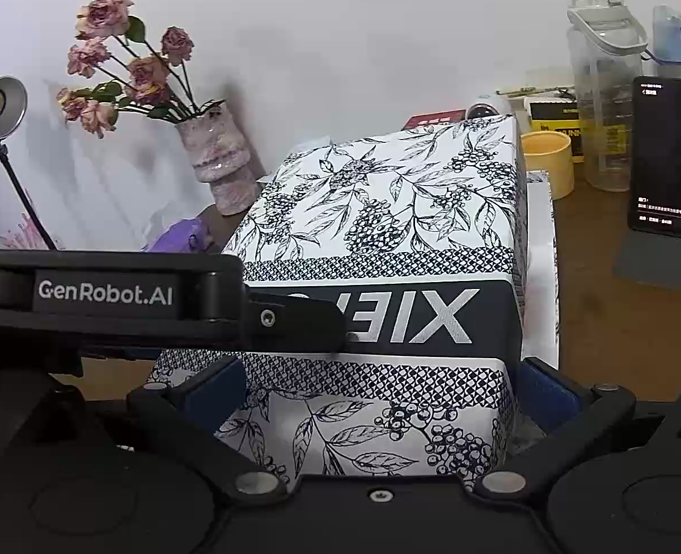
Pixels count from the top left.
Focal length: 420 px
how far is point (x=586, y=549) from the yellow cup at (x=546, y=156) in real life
57.6 centimetres.
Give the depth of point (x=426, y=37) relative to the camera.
63.9 centimetres.
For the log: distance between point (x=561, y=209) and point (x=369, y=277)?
48.1 centimetres.
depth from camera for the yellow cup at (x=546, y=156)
51.4 centimetres.
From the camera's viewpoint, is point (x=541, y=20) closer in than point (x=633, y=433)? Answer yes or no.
No.
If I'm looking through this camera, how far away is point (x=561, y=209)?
52.0 centimetres.
